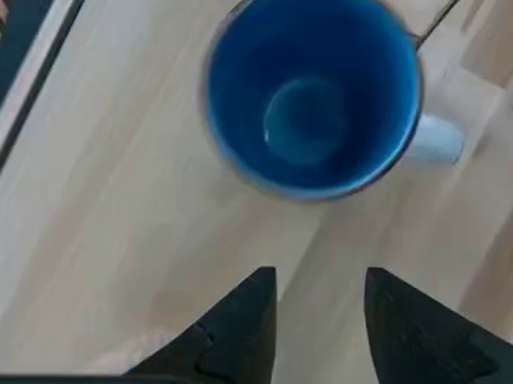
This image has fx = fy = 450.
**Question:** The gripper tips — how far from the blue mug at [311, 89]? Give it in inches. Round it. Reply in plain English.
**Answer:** The gap is 7 inches.

